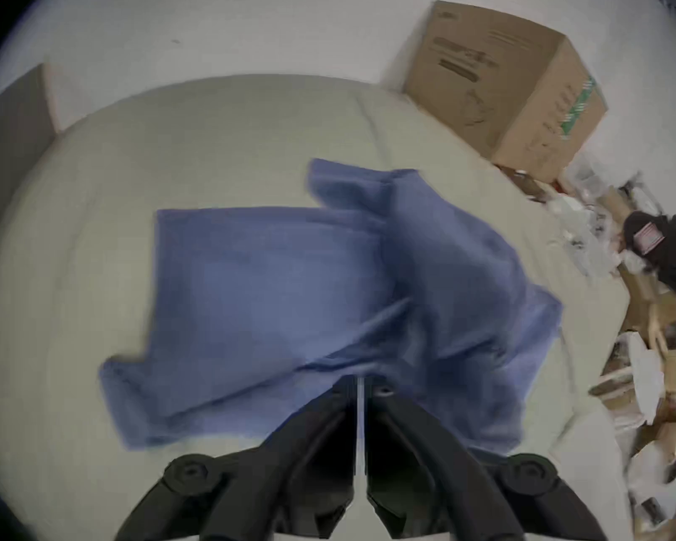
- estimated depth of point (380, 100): 64.5 cm
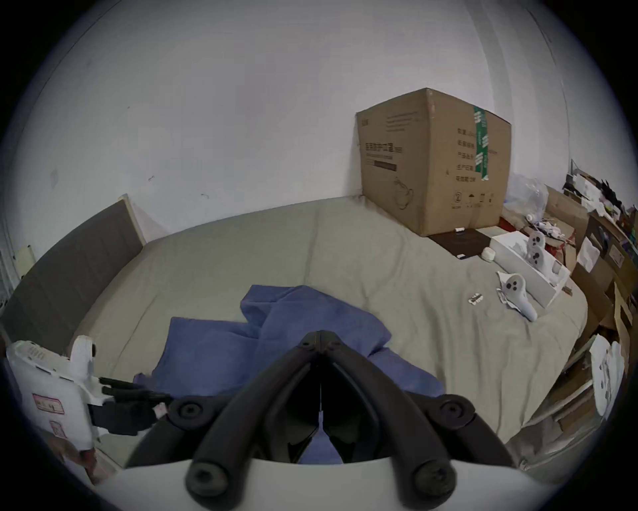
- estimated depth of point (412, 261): 48.0 cm
